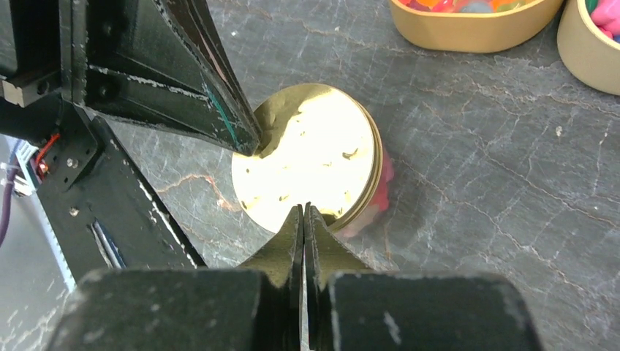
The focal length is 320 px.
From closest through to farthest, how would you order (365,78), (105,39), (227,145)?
(105,39), (227,145), (365,78)

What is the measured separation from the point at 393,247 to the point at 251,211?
0.093 m

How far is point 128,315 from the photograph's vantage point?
1.22 inches

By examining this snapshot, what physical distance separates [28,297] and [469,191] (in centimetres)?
42.8

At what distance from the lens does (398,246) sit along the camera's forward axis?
198mm

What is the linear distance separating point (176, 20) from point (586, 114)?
213mm

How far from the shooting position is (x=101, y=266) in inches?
11.51

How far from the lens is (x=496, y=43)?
0.184 m

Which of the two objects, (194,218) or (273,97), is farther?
(194,218)

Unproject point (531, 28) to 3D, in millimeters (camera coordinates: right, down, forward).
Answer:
(125, -83, 176)

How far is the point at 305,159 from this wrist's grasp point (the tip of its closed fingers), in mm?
29

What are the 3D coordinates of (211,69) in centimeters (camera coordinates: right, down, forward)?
(-4.2, -4.6, 13.6)

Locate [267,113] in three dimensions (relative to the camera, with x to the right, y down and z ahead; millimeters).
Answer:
(-23, -35, 178)

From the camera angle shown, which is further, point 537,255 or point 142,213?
point 142,213

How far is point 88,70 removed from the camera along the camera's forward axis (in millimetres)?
127

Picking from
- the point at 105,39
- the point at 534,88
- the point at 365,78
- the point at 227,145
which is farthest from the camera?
the point at 365,78

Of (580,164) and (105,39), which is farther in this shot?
(580,164)

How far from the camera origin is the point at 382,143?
0.217m

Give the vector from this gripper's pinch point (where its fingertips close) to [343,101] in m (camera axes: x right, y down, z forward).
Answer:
(0.019, -0.055, 0.012)

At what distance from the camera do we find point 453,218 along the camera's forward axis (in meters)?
0.189

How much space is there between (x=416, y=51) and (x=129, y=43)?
179 millimetres

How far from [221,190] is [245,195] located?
98 mm

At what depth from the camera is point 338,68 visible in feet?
0.799

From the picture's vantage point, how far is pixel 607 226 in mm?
160

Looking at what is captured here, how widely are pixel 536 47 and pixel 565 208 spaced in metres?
0.098

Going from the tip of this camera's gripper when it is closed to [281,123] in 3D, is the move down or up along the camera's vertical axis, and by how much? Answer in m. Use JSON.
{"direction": "up", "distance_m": 0.046}

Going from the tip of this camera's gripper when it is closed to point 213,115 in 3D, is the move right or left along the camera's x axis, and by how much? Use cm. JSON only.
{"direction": "left", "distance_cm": 4.4}
